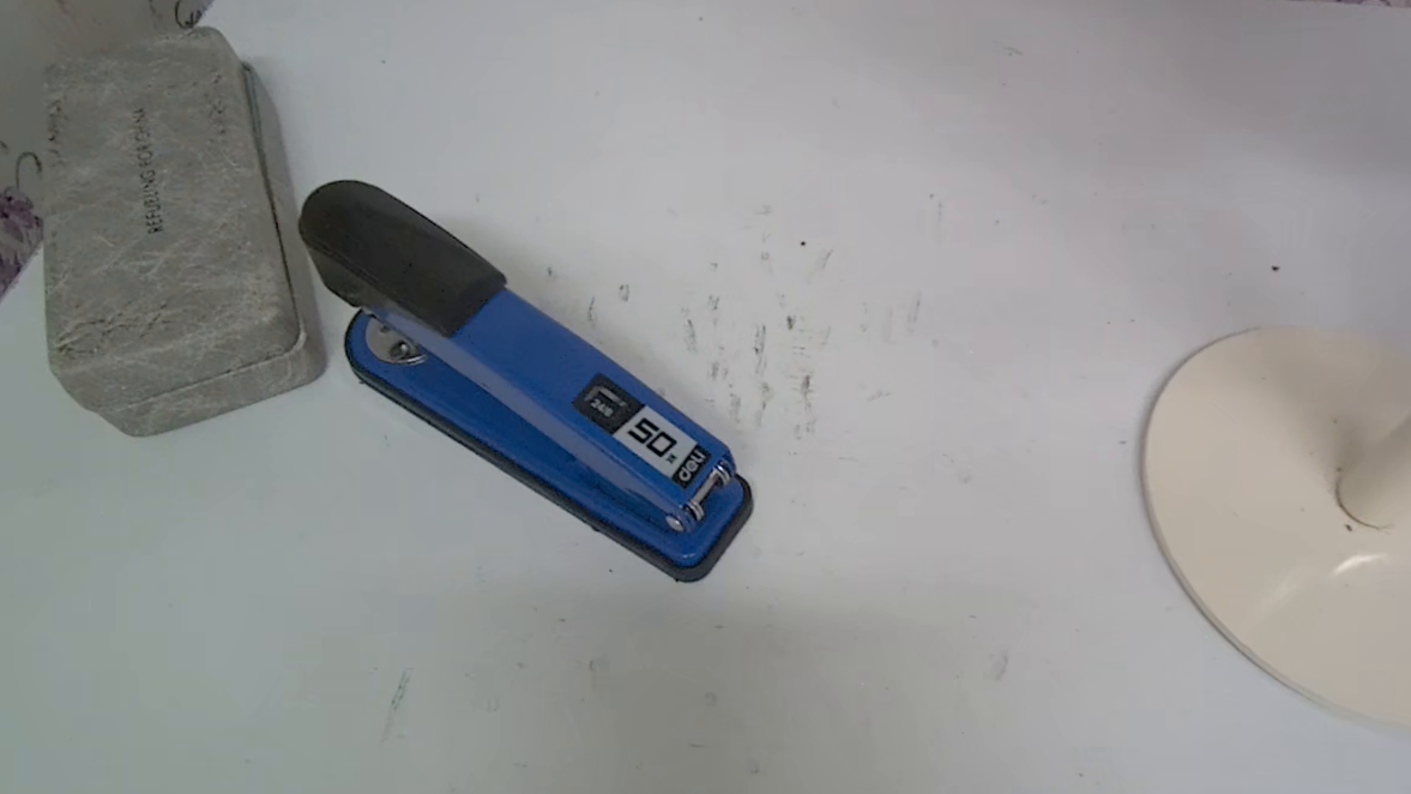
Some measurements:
Along whichever side is longest, how long is the blue stapler?
14.7 cm
Work out how far the blue stapler near 456,349 is from the grey case near 185,335.
9.3 cm
